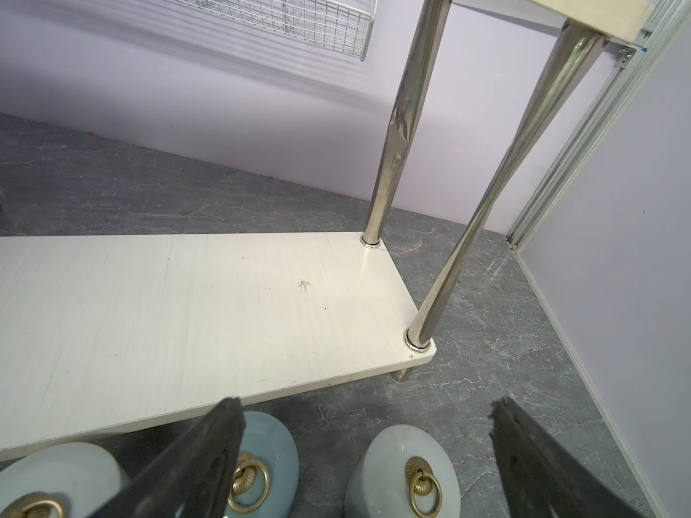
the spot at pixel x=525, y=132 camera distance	168 mm
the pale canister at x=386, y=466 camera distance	215 mm
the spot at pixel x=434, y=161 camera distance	593 mm
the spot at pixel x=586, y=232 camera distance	499 mm
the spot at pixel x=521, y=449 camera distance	75 mm
